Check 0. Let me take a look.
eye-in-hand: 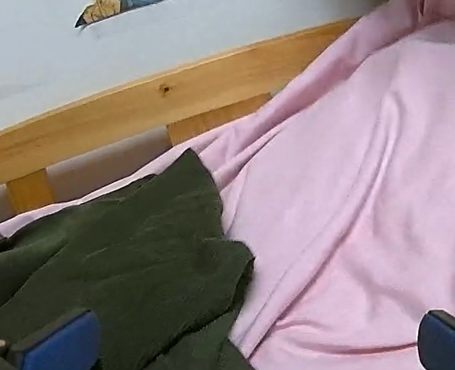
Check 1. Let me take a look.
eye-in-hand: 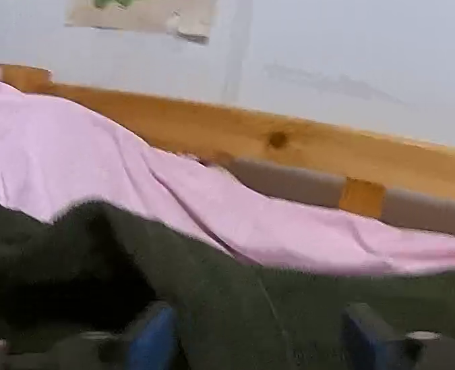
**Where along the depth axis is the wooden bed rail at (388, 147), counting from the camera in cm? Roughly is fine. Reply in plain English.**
Roughly 54 cm.

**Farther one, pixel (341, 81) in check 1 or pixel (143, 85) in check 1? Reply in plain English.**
The farther one is pixel (143, 85) in check 1.

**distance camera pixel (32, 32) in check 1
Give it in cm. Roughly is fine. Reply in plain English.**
Roughly 79 cm.

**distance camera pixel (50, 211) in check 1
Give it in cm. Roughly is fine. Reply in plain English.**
Looks like 45 cm.

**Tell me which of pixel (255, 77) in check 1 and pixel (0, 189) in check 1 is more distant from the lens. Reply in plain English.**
Pixel (255, 77) in check 1 is farther.

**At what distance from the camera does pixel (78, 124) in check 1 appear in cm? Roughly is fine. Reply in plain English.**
Approximately 56 cm.

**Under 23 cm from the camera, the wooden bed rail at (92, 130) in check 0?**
Nope.

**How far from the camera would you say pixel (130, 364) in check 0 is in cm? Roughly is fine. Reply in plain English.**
28 cm from the camera.

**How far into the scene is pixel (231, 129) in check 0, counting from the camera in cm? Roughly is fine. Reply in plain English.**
51 cm, roughly.

